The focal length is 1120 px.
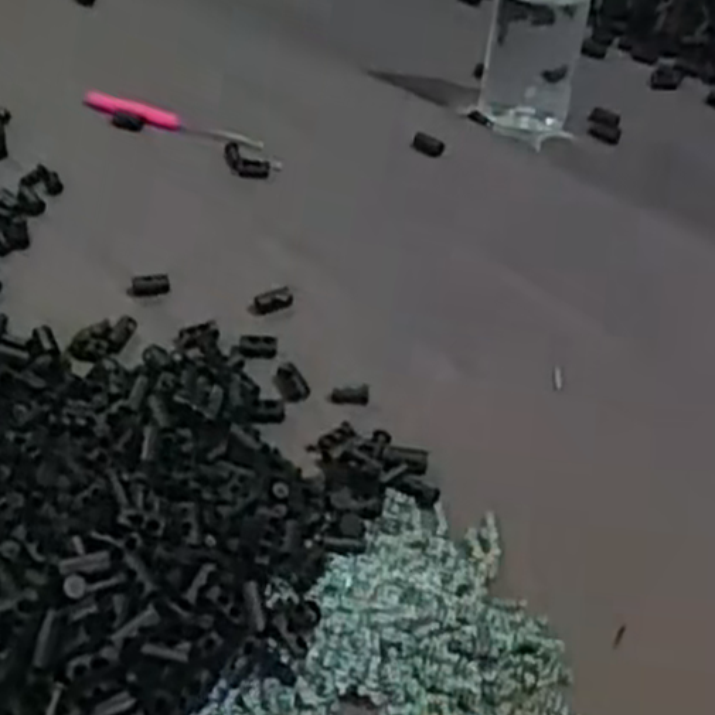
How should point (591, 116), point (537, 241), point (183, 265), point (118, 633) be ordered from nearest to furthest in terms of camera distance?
point (118, 633), point (183, 265), point (537, 241), point (591, 116)

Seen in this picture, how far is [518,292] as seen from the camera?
60.3 centimetres

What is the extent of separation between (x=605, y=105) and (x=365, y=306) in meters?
0.283

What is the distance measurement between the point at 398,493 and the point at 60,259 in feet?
0.730

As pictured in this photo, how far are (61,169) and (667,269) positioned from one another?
1.131 ft

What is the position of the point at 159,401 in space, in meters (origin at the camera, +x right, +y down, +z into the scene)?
(-0.085, 0.019, 0.475)

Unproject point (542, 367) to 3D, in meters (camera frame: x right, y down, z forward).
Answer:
(0.098, 0.005, 0.600)

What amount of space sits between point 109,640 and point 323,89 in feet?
1.373

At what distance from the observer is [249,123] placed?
2.190 ft

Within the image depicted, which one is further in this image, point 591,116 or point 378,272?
point 591,116

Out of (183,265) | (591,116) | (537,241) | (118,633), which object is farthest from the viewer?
(591,116)

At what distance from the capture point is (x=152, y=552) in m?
0.405

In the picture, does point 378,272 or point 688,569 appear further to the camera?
point 688,569

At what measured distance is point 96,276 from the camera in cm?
56.0

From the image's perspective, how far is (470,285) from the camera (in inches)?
23.67

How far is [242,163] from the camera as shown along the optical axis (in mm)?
649

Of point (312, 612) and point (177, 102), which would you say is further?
point (177, 102)

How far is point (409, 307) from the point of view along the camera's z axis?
58.9cm

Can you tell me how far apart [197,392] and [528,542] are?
0.834 feet

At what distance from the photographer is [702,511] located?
656 millimetres

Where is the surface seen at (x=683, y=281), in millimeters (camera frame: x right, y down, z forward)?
(176, -42, 617)

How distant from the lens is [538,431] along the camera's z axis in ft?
2.050

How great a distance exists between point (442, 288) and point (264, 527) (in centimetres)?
21.8
